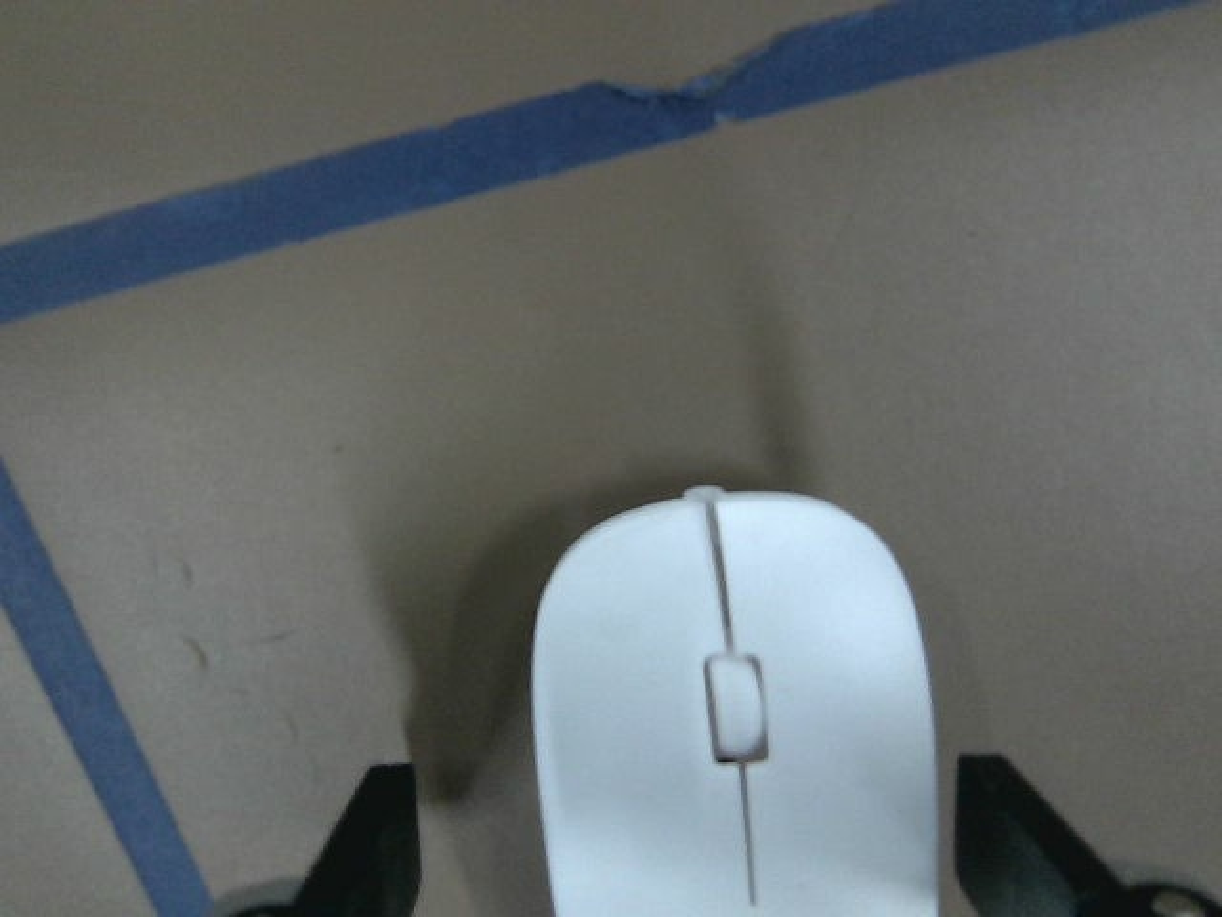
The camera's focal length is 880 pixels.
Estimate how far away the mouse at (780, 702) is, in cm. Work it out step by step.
Real span: about 5.8 cm
Edge pixels: (531, 702), (930, 702)
Span in the image = 930 - 531 = 399 px
Distance from the camera = focal length * real span / span in the image = 880 * 5.8 / 399 = 12.8 cm
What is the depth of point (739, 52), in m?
0.122
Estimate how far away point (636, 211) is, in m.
0.127
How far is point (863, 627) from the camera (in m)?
0.126
